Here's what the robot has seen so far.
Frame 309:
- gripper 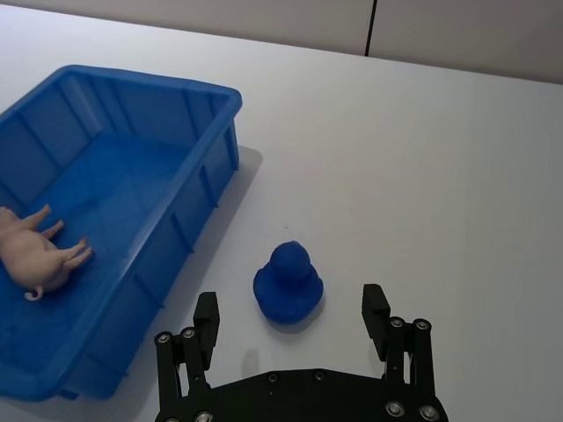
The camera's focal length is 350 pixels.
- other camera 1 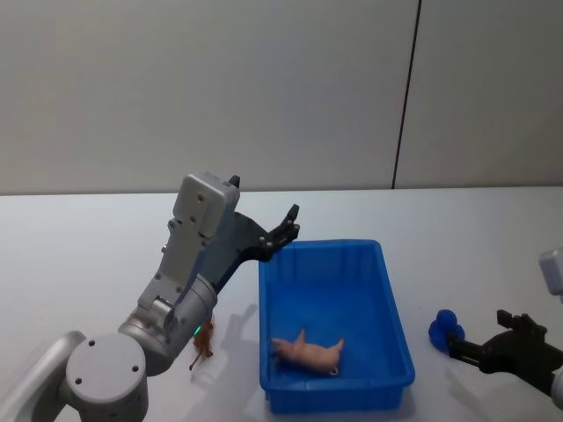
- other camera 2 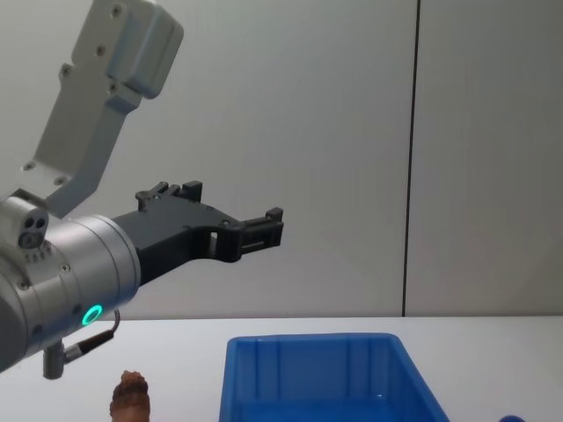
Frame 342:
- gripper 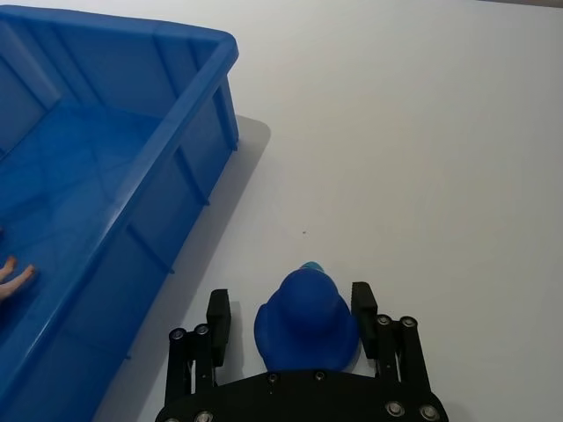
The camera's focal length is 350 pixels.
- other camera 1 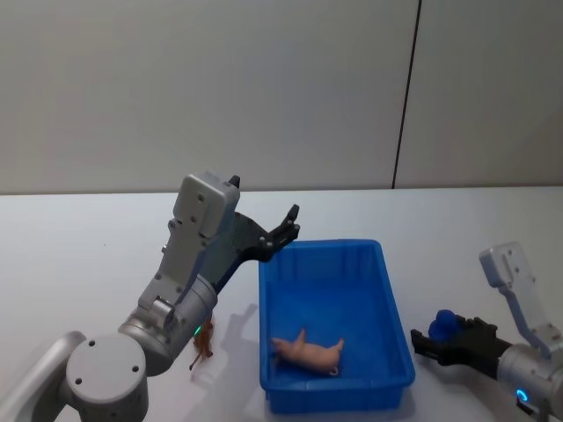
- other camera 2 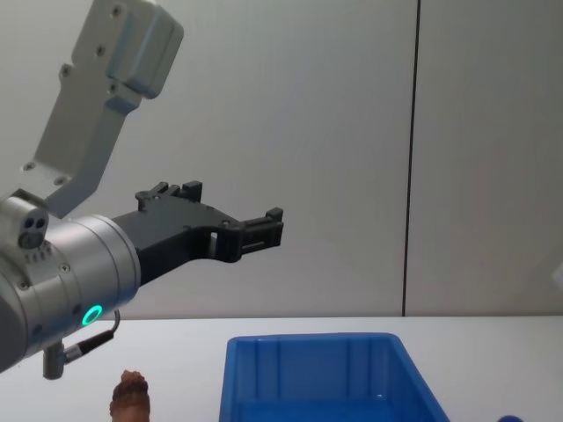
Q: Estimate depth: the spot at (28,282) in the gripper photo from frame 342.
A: 0.196 m
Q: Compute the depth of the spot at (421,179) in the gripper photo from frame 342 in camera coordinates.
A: 0.221 m
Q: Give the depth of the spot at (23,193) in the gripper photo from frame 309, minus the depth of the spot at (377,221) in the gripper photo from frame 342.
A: 0.088 m
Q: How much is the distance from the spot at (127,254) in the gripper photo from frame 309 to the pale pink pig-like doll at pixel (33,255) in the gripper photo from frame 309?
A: 0.104 m
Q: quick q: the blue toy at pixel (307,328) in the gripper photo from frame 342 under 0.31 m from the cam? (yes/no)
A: yes
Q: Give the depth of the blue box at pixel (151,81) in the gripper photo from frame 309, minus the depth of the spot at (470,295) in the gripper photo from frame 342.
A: 0.118 m
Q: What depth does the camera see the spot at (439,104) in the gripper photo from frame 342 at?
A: 0.257 m
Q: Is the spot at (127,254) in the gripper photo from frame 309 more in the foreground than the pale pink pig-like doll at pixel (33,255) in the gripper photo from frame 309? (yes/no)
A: yes
